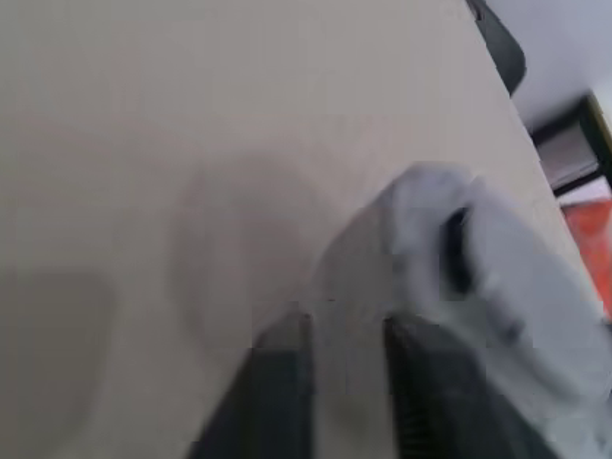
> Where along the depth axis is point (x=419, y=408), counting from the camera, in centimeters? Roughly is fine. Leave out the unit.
7
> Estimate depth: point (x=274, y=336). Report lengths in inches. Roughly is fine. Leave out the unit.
3
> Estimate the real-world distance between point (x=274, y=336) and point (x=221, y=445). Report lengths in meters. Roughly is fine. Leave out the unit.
0.02
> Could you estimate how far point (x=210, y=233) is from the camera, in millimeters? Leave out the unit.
159
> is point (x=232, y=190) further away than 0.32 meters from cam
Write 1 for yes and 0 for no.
0
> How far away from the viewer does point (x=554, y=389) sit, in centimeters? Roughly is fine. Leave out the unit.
13
